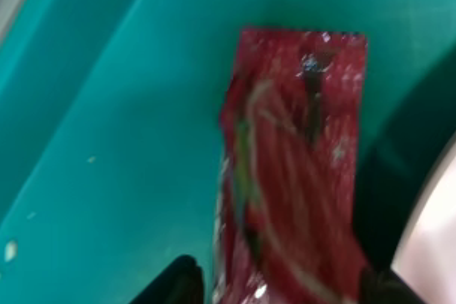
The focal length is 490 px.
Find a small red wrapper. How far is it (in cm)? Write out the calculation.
Location: (289, 258)
Edge pixels: (220, 203), (351, 205)
Span in the image = √((351 - 220)² + (205 - 203)²) = 131 px
Physical span ≈ 2.9 cm
Distance = focal length × physical span / span in the image = 490 × 2.9 / 131 = 10.8 cm
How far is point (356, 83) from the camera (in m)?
0.111
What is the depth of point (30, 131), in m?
0.118
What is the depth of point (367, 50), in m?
0.111
